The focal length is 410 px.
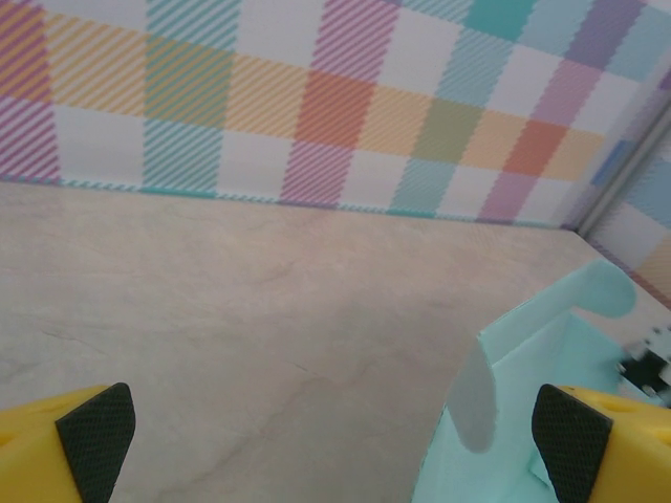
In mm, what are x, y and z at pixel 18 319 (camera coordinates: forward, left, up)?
(303, 231, -49)

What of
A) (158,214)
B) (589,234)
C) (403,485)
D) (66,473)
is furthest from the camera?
(589,234)

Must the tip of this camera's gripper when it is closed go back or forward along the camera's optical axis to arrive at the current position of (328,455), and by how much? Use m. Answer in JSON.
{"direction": "forward", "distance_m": 0.192}

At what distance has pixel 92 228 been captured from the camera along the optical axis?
40.4cm

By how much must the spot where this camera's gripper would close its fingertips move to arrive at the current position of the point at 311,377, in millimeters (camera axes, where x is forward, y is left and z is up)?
(241, 15, -66)

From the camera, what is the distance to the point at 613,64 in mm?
600

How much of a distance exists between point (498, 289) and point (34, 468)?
52.4 centimetres

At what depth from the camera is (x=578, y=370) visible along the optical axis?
275 mm

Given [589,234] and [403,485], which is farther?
[589,234]

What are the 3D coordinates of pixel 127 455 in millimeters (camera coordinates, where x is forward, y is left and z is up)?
(249, 124, -124)

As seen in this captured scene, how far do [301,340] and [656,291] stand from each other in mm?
662

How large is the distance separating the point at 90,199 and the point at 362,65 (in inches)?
13.57

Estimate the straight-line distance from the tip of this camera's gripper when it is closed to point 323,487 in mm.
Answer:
210

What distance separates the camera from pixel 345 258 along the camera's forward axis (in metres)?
0.48

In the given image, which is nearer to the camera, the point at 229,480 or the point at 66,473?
the point at 66,473

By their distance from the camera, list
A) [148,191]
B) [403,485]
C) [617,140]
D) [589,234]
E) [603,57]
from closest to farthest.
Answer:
[403,485]
[148,191]
[603,57]
[617,140]
[589,234]

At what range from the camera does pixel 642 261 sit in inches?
28.00

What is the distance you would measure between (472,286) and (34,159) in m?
0.53

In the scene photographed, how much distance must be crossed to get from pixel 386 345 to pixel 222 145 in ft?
1.01

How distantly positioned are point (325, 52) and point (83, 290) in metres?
0.35

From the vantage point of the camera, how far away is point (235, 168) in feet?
1.72

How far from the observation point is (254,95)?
0.48 meters

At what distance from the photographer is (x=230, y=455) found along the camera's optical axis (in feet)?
0.88

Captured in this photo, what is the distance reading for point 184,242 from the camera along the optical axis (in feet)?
1.40

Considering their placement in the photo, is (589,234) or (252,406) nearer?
(252,406)

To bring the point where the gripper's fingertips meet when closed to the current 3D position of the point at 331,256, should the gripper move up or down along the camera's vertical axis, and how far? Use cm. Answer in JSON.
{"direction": "up", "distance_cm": 3.1}

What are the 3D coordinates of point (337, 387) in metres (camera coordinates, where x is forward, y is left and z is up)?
(0.333, -0.006, -0.109)
